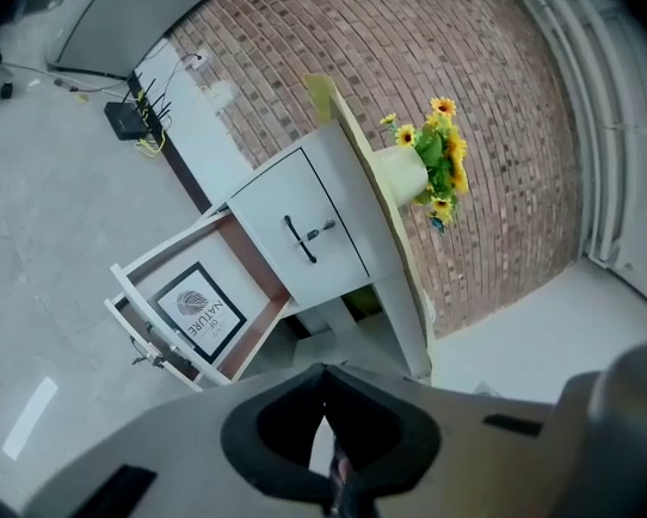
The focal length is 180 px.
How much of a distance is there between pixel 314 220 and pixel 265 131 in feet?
2.27

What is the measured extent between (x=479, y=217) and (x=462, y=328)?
34.52 inches

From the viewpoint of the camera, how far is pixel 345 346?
903 millimetres

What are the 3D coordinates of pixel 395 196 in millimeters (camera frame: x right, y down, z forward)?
(119, -105, 284)

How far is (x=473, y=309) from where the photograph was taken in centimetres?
107.7

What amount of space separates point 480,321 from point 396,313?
4.198 ft

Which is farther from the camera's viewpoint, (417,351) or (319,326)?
(319,326)

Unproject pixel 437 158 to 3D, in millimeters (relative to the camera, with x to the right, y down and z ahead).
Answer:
(177, -162, 242)

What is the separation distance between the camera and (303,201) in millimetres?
342

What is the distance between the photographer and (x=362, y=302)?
1.01 meters

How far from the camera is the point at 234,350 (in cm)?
38.5

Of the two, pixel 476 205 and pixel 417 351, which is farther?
pixel 476 205

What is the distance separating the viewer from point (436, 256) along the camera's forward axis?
935 millimetres

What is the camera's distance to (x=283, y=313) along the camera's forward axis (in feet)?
1.51

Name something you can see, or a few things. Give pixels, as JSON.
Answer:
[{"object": "open drawer", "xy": [133, 296]}]

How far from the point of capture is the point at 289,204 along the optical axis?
347 millimetres

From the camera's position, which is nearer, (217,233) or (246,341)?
(246,341)

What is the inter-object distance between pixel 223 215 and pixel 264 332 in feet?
0.97
